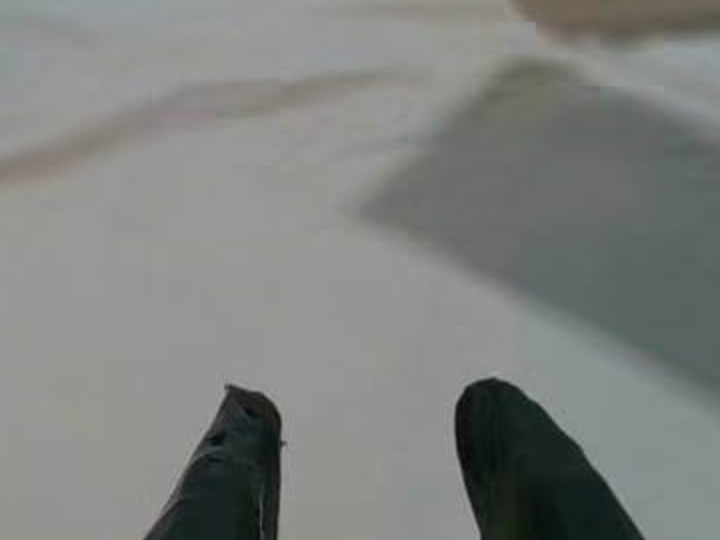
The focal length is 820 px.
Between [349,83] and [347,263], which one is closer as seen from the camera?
[347,263]

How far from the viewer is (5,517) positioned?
0.233 m

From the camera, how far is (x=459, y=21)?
1.484 ft

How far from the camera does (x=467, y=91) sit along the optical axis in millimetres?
397

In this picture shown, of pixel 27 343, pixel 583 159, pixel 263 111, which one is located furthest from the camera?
pixel 263 111

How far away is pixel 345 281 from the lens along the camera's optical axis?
30.4cm

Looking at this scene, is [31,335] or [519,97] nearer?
[31,335]

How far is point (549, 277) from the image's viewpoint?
29.4cm

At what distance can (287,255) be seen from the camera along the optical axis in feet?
1.042

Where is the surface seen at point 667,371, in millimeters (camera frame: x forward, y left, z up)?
(261, -95, -32)

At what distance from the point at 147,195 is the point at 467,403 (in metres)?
0.277

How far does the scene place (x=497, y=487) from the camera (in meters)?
0.088

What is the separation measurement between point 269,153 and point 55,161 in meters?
0.102

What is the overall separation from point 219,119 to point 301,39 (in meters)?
0.082

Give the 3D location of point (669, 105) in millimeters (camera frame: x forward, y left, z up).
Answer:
(369, -131, 69)

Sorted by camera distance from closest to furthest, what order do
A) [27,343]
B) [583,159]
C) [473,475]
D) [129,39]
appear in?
[473,475] → [27,343] → [583,159] → [129,39]

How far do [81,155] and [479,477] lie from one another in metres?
0.330

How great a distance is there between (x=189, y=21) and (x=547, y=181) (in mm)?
247

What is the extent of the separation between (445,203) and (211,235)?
3.73 inches

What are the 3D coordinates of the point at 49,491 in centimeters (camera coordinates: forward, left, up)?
(23.9, 9.5, -6.8)

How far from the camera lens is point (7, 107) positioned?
41.7cm

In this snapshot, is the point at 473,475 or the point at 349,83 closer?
the point at 473,475

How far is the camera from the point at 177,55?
1.463 ft
